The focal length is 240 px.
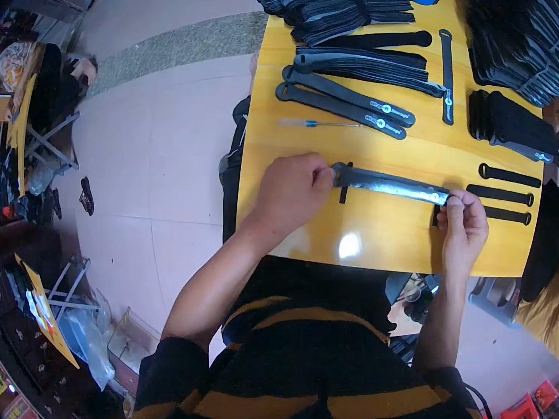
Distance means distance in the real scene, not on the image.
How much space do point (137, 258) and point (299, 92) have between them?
1115mm

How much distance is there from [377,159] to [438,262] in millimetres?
199

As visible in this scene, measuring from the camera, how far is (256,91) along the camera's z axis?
32.6 centimetres

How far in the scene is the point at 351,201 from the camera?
33.5cm

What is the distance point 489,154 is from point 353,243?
0.950 ft

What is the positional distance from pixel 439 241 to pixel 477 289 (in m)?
0.787

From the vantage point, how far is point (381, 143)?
0.308m

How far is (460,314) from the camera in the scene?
0.257 m

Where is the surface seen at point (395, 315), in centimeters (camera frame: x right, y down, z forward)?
(35.5, 33.3, 61.6)

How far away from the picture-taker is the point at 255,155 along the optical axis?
1.125 feet

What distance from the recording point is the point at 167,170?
35.80 inches

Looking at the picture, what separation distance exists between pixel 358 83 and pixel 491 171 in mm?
274

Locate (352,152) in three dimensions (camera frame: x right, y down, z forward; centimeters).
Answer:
(10.3, -8.3, 32.0)

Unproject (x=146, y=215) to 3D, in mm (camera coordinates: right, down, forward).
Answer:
(-621, 23, 970)

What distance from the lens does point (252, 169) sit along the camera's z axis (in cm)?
34.9

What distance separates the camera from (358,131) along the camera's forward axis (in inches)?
12.28

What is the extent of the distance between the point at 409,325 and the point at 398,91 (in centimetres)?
69.3

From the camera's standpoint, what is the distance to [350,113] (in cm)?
30.4
